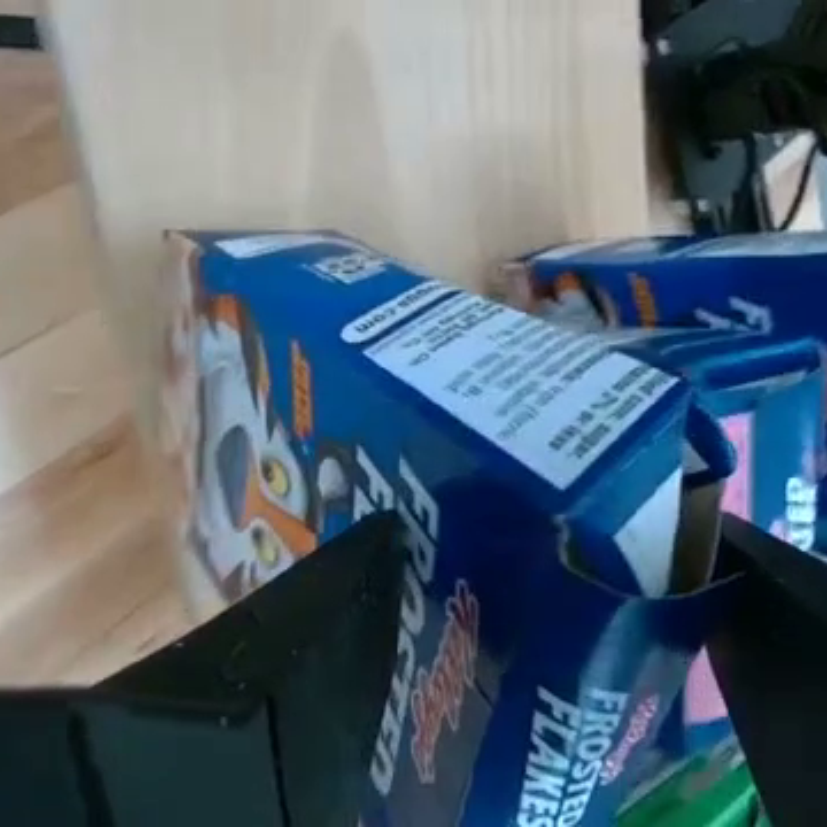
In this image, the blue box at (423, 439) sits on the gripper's left.
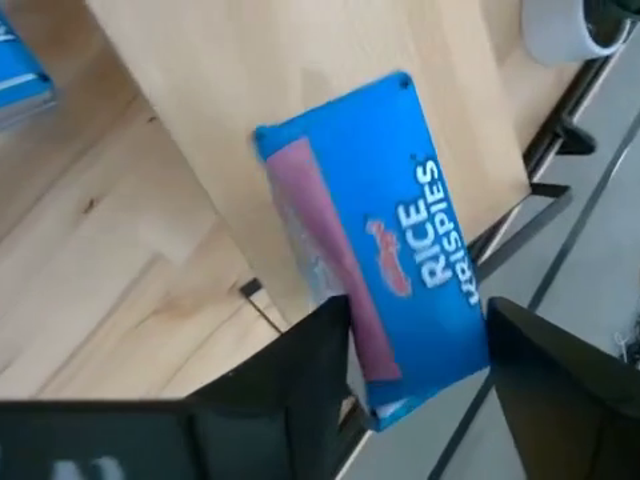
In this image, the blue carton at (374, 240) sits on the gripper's left.
